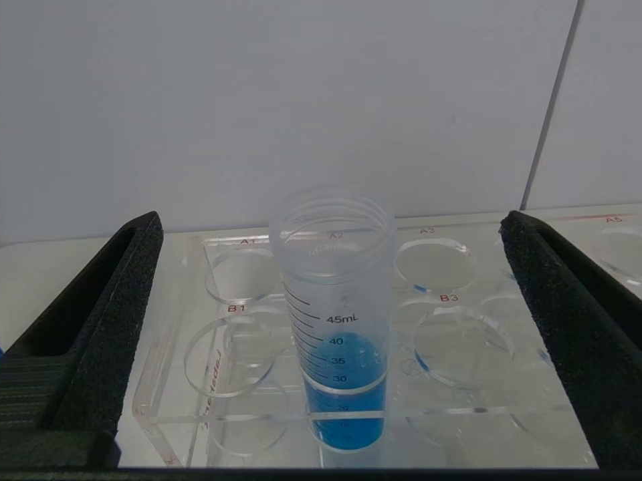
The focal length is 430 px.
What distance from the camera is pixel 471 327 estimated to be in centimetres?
23.0

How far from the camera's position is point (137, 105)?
25.0 cm

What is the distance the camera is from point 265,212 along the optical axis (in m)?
0.302

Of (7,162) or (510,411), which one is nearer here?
(510,411)

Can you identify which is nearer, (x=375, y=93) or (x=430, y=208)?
(x=375, y=93)

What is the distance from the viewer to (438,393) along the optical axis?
201 mm

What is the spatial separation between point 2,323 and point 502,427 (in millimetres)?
295

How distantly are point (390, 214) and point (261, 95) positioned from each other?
0.115 metres

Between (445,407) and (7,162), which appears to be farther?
(7,162)

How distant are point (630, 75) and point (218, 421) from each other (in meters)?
0.289

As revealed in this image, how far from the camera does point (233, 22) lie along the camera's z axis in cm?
22.1

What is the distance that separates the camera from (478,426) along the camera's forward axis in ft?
0.632

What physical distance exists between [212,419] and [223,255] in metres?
0.120

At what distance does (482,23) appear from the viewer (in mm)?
227

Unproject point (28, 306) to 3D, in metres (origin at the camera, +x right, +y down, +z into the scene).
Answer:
(-0.193, 0.044, 0.273)

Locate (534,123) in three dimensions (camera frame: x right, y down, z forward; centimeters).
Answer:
(12.8, -7.0, 26.5)

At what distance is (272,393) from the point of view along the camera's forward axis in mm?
211

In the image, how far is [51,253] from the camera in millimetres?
312

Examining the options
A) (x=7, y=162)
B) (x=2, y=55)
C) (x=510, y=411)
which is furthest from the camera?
(x=7, y=162)

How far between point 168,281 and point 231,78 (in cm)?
13.9

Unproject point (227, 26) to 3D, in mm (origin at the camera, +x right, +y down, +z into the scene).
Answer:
(-50, -113, 222)

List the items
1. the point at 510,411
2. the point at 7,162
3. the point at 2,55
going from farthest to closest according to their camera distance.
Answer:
the point at 7,162
the point at 2,55
the point at 510,411
